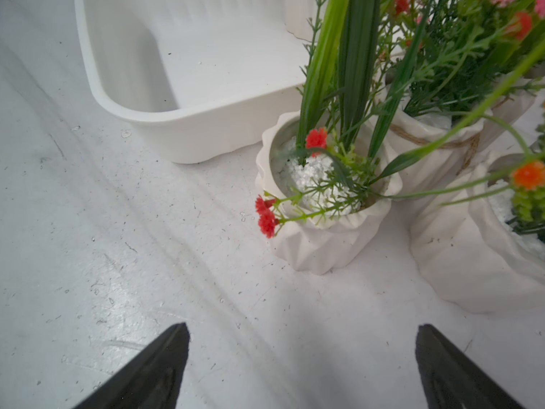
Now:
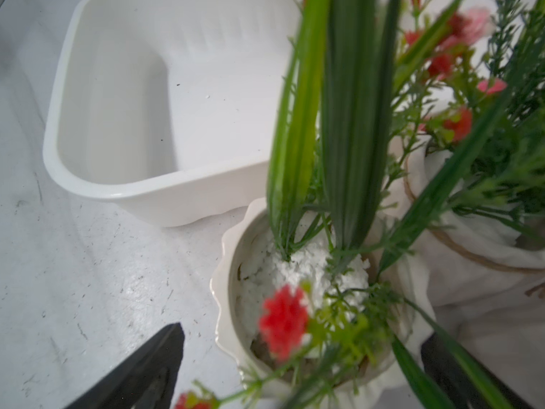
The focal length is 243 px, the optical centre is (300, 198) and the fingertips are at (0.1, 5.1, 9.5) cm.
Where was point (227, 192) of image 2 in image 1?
[236, 128]
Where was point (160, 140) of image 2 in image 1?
[163, 101]
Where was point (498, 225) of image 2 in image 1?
[433, 116]
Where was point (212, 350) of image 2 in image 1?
[240, 247]
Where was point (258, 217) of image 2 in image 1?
[287, 123]
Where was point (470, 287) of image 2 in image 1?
[419, 170]
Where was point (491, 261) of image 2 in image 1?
[430, 142]
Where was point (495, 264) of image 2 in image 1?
[433, 143]
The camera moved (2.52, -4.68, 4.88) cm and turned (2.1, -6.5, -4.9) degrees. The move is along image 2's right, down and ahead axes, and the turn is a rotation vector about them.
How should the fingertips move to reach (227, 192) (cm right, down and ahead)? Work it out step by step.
Same point in image 1: (236, 128)
Lens distortion: small, but non-square pixels can throw off triangulation
Estimated depth: about 15.2 cm
Right of the camera = (x - centre x) * depth / focal length = (227 - 300) * 15.2 / 243 = -4.6 cm
Down from the camera = (y - centre y) * depth / focal length = (192 - 198) * 15.2 / 243 = -0.4 cm
Offset = (right, down, depth) - fingertips = (-4.6, -0.4, 15.2) - (0.1, 5.1, 9.5) = (-4.7, -5.5, 5.7) cm
Would the fingertips close on that exact spot? no
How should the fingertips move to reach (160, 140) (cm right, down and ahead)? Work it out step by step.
Same point in image 1: (163, 101)
Lens distortion: small
With the camera's turn undone = (163, 101) rotated by (-2.1, 6.5, 4.9) degrees = (206, 107)
Parallax in x = 206 - 160 = 46 px
Pixels from centre = 206 - 300 = -94 px
Depth = (focal length * move right - pixels from centre * move ahead) / parallax = (243 * 2.52 - (-94) * 4.88) / 46 = (612.36 - (-458.72)) / 46 = 1071.08 / 46 = 23.3 cm
Right of the camera: about -13.5 cm
Down from the camera: about -5.2 cm
Offset = (right, down, depth) - fingertips = (-13.5, -5.2, 23.3) - (0.1, 5.1, 9.5) = (-13.6, -10.3, 13.8) cm
Would the fingertips close on that exact spot? no
